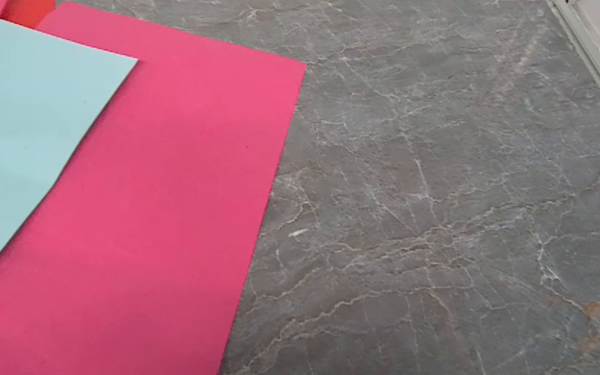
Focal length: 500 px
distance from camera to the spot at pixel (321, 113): 266 mm
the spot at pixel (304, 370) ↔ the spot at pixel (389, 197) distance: 89 mm
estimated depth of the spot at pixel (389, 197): 239 mm
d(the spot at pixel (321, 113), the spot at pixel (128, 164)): 103 mm
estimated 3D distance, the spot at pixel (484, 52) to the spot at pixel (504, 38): 26 mm
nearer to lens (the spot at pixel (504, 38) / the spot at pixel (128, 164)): the spot at pixel (128, 164)
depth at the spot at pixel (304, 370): 185 mm
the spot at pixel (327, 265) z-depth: 212 mm
